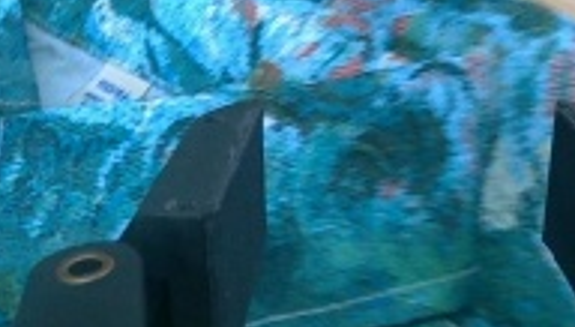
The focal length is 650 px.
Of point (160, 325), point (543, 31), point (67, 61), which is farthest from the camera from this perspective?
point (67, 61)

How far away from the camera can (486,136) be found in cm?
12.6

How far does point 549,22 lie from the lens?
0.136 metres

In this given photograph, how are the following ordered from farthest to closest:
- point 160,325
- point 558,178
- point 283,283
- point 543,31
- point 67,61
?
point 67,61 > point 543,31 > point 283,283 > point 558,178 > point 160,325

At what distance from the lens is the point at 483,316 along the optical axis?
11.7 cm

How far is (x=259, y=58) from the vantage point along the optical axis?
0.145 m

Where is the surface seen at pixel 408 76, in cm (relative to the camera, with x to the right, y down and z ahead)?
(2.3, -1.7, 12.3)

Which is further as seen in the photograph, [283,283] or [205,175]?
[283,283]

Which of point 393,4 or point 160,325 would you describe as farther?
point 393,4

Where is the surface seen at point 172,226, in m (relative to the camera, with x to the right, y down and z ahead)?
(-0.012, 0.006, 0.070)

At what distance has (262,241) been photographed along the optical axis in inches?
3.80

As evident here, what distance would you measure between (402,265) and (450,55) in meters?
0.048

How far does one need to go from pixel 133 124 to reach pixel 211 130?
0.034 metres

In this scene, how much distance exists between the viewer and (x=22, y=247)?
111 mm

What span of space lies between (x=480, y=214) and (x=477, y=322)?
0.78 inches

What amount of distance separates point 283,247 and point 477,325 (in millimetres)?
38

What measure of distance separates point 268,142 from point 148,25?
5.3 cm

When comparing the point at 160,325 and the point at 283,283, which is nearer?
the point at 160,325

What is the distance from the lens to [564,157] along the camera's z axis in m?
0.088

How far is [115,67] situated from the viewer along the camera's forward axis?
0.154m

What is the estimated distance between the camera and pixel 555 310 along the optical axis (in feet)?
0.379

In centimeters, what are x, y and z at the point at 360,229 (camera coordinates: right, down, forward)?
(1.3, 1.1, 11.4)

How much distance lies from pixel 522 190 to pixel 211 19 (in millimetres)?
80
